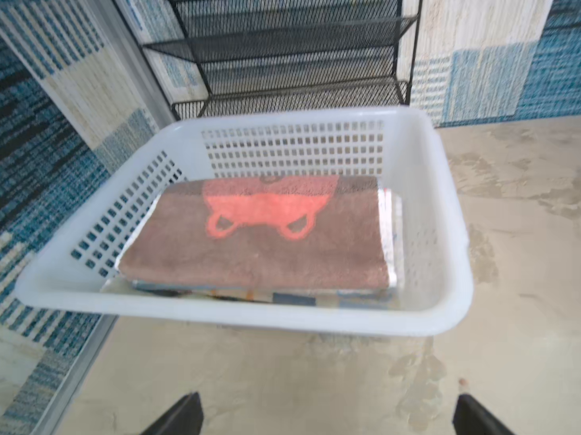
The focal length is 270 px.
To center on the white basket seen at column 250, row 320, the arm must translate left.
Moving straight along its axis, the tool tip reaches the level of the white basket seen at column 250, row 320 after 6.3 centimetres.
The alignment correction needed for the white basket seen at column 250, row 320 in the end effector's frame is 4.6 centimetres left and 3.3 centimetres down.
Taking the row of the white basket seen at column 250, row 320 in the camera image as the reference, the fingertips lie below it.
